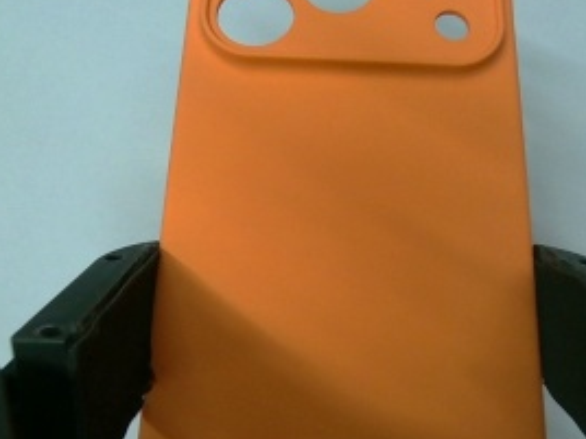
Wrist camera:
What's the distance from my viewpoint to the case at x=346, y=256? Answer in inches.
I'd say 3.2in.
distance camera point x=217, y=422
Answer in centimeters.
7.5cm, roughly.
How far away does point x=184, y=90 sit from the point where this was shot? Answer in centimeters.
Approximately 9.3cm.
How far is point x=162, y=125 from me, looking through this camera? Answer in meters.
Looks like 0.178m.
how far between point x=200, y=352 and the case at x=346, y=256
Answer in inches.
That's roughly 1.1in.
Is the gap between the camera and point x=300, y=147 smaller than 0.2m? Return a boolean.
true
